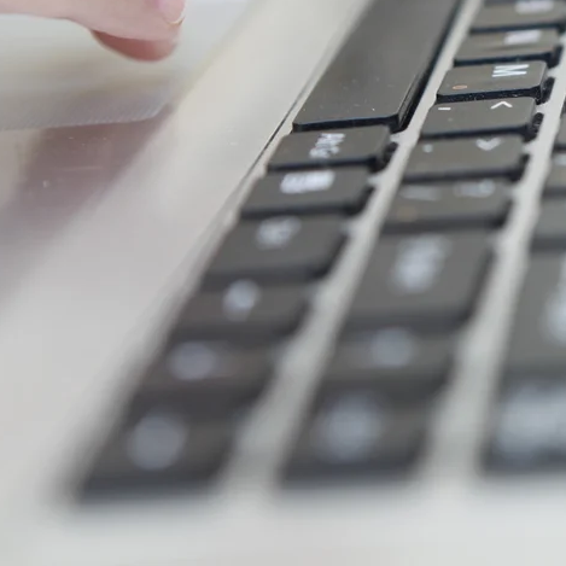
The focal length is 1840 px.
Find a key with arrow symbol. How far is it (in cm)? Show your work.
Position in the image: (482, 118)
Endpoints: (425, 123), (536, 114)
Size in the image = sqrt((536 - 425)**2 + (123 - 114)**2) = 111 px
Actual size ~ 1.7 cm
Depth = focal length * actual size / size in the image = 1840 * 1.7 / 111 = 28.2 cm
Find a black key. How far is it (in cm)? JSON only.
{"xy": [389, 50], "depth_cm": 31.9}
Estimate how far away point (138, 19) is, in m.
0.32
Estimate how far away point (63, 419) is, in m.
0.23
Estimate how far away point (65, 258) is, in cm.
26.0
